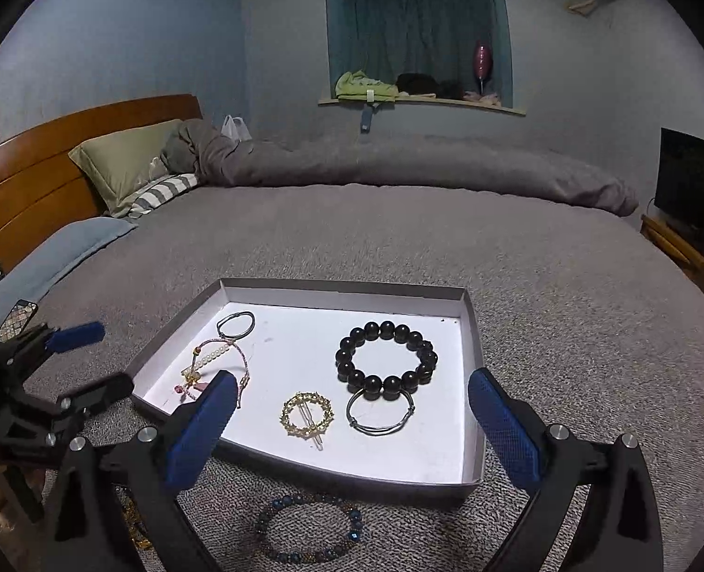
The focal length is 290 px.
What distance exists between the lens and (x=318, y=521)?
0.13m

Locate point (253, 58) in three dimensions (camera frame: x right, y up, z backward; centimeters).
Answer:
(-83.0, 194.6, -176.6)

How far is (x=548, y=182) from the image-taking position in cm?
63.8

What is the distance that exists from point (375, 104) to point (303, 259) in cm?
196.2

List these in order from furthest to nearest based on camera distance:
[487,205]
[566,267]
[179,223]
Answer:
[179,223] > [487,205] > [566,267]

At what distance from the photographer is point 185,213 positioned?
741mm

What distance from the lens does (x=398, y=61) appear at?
2.04 meters

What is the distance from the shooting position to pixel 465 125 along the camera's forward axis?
5.922 feet

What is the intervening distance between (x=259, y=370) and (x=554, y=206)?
2.509 ft

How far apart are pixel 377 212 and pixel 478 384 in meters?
0.52

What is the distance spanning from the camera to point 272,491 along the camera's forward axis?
14.4cm

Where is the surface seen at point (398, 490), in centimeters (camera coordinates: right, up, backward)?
(2.5, -11.0, -12.5)

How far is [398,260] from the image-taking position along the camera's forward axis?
401 mm

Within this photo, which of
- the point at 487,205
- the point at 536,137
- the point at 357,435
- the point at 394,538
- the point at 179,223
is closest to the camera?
the point at 394,538

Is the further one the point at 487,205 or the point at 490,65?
the point at 490,65

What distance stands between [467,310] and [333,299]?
0.14 m

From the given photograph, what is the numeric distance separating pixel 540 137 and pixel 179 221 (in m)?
2.39

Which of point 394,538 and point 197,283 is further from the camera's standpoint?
point 197,283

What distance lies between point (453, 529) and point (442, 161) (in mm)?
806

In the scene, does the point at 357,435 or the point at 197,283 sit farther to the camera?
the point at 197,283

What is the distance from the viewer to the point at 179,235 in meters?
0.58

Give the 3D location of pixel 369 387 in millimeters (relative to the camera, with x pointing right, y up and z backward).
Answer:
(13, -76, -206)

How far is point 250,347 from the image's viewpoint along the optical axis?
270 millimetres
